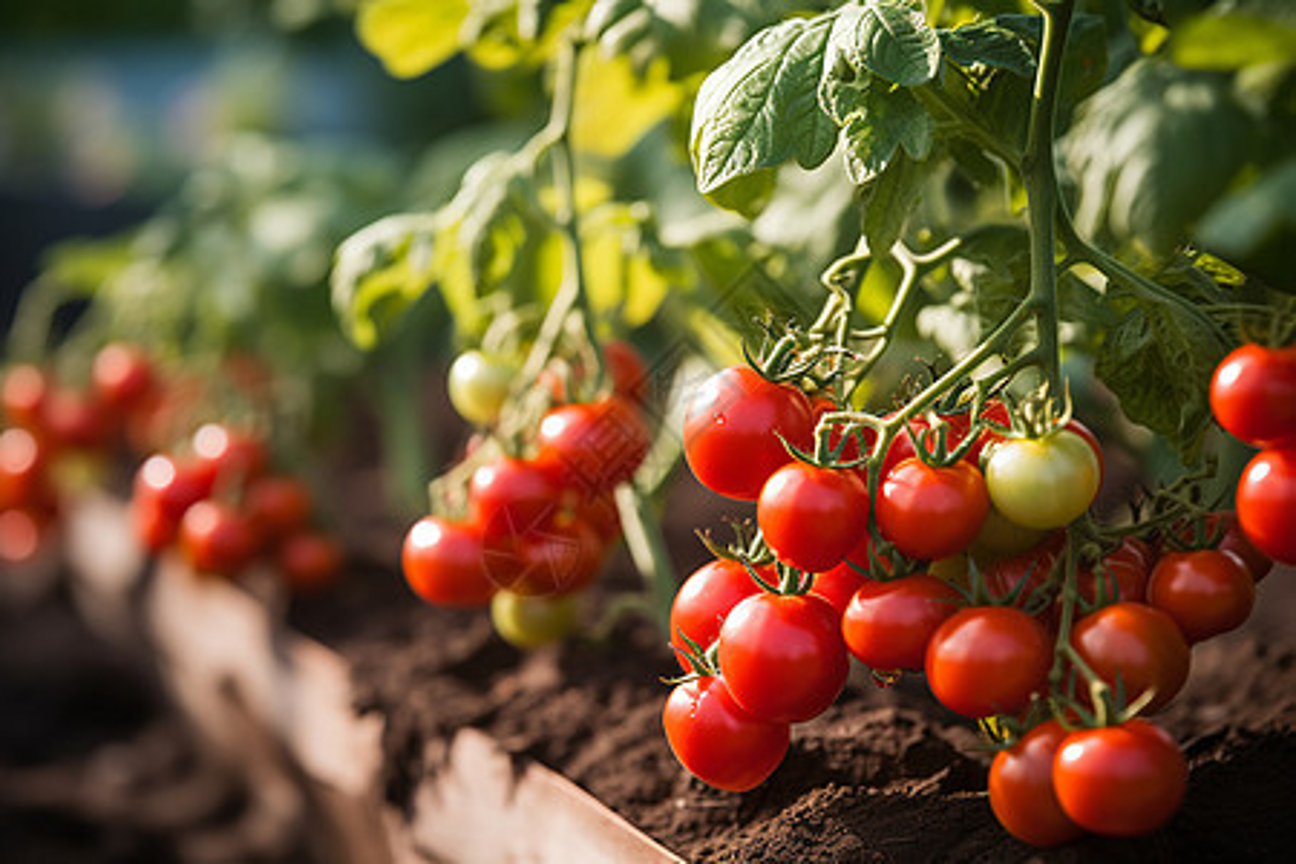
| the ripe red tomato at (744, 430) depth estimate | 48 cm |
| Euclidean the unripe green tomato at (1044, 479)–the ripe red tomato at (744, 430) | 8 cm |
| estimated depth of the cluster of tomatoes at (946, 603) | 46 cm |
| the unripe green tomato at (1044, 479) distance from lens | 44 cm |
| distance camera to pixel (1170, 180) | 47 cm |
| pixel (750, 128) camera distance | 48 cm |
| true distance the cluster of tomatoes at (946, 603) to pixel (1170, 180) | 12 cm |
